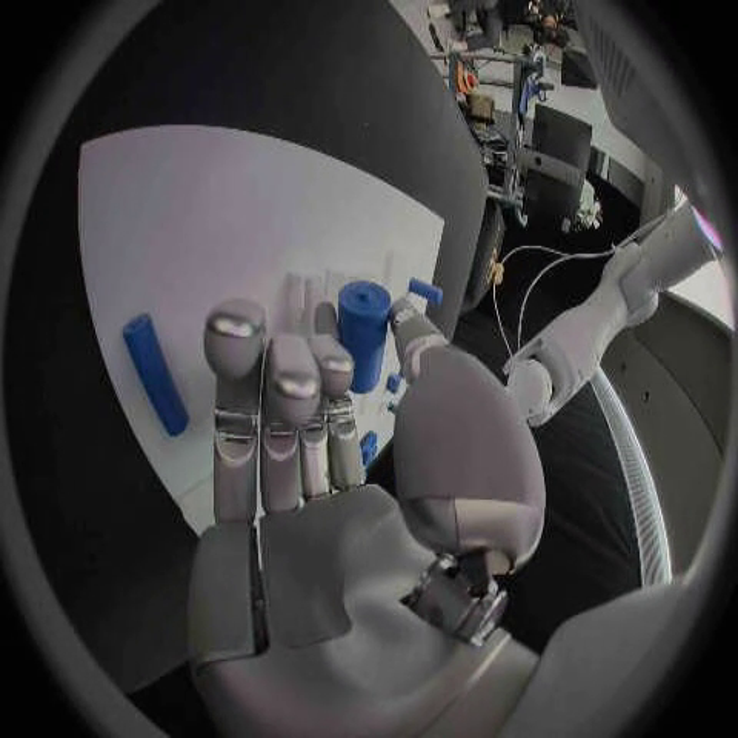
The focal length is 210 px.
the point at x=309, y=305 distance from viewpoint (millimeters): 149
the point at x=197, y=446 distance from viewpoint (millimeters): 109
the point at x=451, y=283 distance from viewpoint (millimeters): 451
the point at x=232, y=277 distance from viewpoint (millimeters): 96
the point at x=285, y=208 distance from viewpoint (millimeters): 105
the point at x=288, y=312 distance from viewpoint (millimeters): 136
